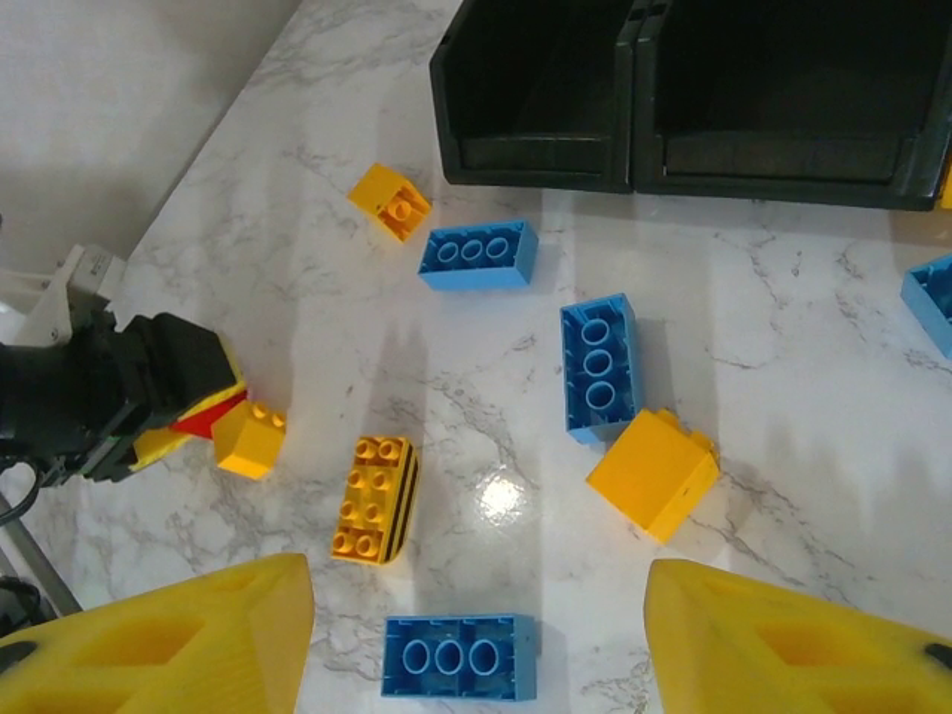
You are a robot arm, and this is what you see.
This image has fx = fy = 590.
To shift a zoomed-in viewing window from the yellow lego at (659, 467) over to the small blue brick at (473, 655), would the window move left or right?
left

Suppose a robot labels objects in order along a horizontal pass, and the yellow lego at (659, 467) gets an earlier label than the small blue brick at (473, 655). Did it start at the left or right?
right

